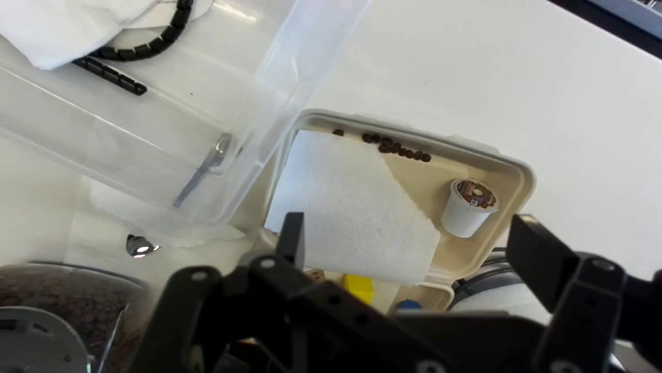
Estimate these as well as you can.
Which way across the photo must the yellow block near (357,283) be dragged so that it reaches the white cup? Answer right or left. Return JSON.
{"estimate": "right"}
For moving the yellow block near (357,283) to the white cup, state the direction in the image: up or down. Return JSON.
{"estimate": "up"}
